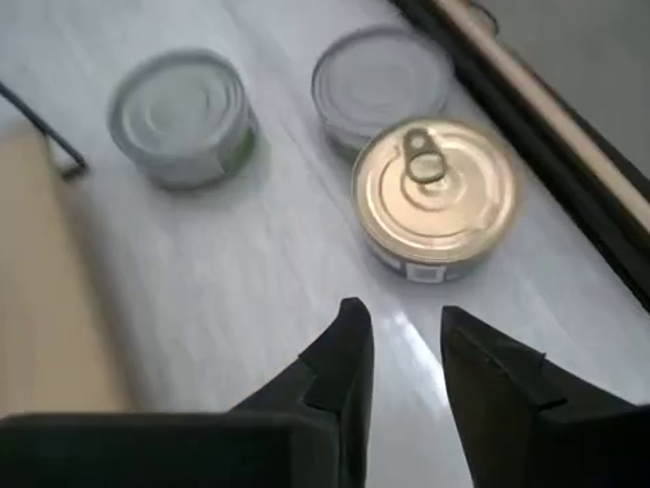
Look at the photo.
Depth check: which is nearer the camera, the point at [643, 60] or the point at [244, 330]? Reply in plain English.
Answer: The point at [244, 330], I think.
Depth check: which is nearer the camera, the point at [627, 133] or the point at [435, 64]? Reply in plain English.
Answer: The point at [435, 64], I think.
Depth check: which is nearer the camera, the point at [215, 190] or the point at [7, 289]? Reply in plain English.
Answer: The point at [7, 289], I think.
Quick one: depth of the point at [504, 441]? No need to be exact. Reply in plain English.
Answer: Its depth is about 7 cm.
